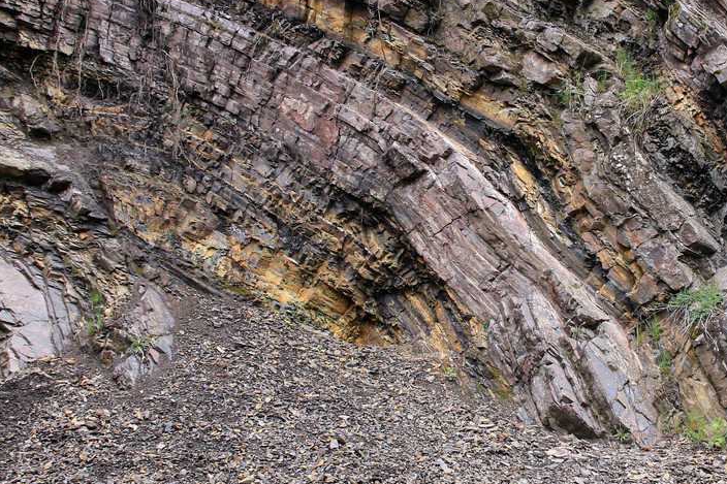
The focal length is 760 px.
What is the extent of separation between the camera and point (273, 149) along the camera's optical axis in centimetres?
919

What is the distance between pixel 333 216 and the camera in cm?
885

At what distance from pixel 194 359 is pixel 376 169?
276 cm

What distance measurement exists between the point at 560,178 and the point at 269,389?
12.4 feet

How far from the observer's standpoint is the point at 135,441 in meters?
6.79

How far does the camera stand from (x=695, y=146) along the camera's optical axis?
768 centimetres

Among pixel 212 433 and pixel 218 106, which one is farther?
pixel 218 106

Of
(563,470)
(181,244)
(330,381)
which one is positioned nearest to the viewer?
(563,470)

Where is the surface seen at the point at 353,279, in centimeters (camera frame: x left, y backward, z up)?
(4, -874, -41)

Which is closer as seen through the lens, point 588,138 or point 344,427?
point 344,427

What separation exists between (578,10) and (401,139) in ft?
8.92

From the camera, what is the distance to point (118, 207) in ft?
30.2

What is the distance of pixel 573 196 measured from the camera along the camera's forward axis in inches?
318

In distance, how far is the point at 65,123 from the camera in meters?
9.63

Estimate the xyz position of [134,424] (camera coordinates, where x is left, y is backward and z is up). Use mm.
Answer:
(1860, -6998, -1544)

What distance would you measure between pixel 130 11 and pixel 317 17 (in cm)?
228

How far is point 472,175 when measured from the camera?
8.20 meters

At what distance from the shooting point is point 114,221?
360 inches

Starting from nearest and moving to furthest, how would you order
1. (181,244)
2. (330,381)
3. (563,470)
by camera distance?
1. (563,470)
2. (330,381)
3. (181,244)

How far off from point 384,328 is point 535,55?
3.64 meters

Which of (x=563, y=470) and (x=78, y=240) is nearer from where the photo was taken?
(x=563, y=470)

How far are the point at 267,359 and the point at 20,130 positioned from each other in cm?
409

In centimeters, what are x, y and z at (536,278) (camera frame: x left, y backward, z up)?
(-181, -758, -37)
